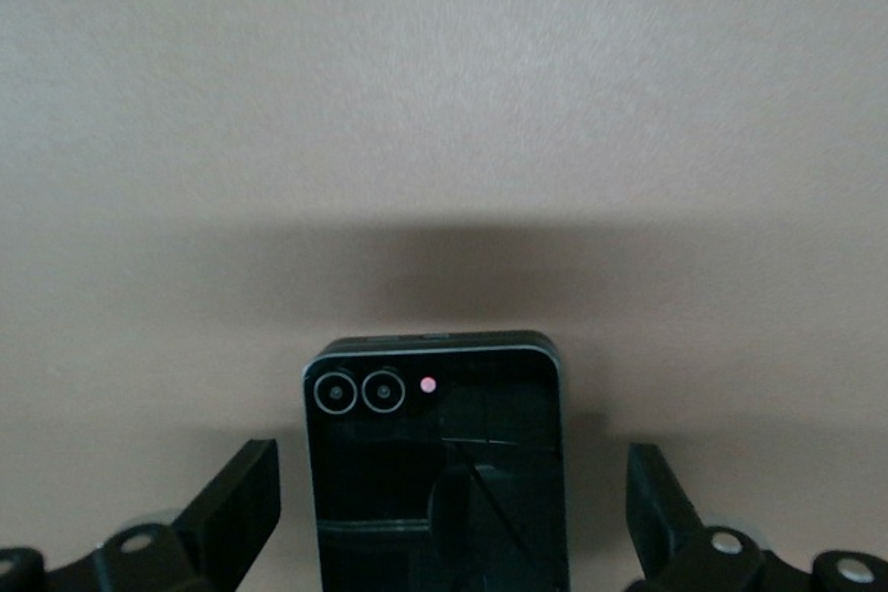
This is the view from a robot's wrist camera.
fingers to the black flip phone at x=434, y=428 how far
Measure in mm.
roughly 28mm
